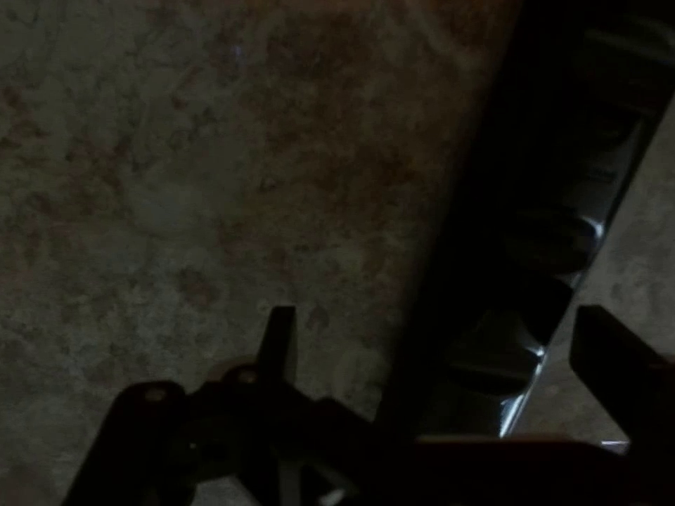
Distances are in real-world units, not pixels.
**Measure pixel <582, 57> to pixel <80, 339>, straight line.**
0.176m

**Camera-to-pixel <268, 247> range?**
0.167m

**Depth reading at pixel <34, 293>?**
0.166m

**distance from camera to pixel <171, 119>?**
0.149m

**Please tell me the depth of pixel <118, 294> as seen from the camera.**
0.169m

